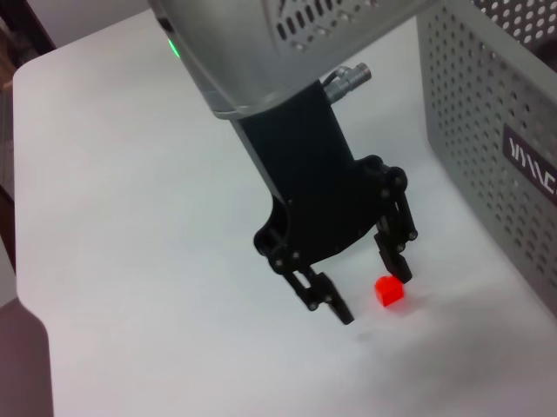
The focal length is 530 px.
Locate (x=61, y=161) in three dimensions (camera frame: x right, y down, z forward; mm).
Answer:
(-228, -52, 546)

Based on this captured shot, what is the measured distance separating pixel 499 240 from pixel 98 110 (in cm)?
44.2

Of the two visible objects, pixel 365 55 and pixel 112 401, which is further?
pixel 365 55

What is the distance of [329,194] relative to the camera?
23.2 cm

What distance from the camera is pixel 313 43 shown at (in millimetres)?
173

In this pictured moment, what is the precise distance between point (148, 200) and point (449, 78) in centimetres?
27.9

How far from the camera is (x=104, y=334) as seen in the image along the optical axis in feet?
1.282

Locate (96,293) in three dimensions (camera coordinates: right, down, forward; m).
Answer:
(-0.148, 0.064, 0.419)

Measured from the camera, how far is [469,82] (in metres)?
0.288

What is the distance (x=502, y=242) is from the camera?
0.335 metres

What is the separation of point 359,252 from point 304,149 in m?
0.176

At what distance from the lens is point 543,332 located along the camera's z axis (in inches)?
12.22

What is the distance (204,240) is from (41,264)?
14.9 cm

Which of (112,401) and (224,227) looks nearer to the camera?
(112,401)

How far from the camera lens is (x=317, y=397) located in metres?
0.319

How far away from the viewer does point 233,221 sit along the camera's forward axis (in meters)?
0.429

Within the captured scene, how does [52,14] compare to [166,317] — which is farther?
[52,14]

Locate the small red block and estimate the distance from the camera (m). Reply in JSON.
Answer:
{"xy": [390, 290], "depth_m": 0.336}
